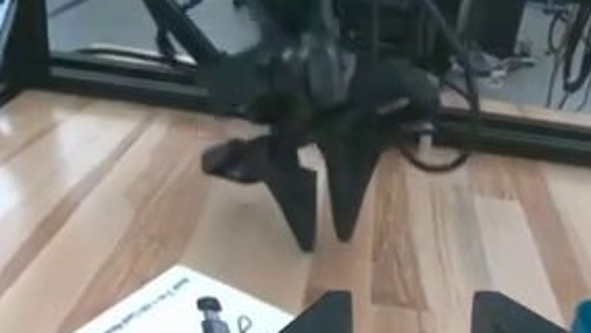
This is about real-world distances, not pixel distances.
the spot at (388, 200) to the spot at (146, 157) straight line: 21.4 cm.
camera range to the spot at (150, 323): 33.5 cm.
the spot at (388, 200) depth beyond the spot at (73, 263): 12.2 cm.
